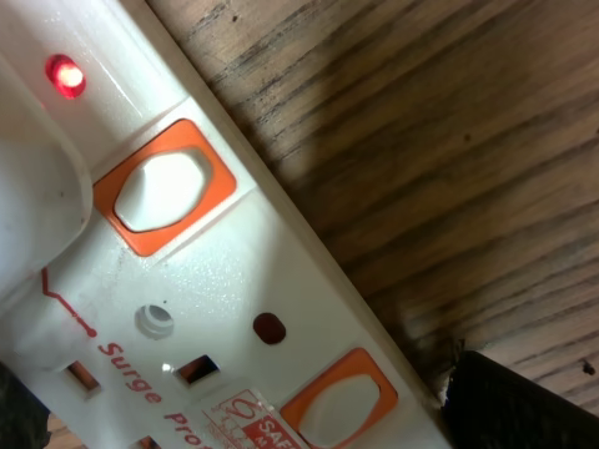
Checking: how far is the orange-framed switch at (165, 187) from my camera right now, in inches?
2.7 in
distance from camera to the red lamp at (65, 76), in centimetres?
6.4 cm
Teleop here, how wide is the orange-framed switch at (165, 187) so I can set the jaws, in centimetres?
1.5 cm
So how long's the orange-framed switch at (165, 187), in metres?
0.022 m
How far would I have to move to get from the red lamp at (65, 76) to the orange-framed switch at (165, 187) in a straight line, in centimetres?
2.3 cm
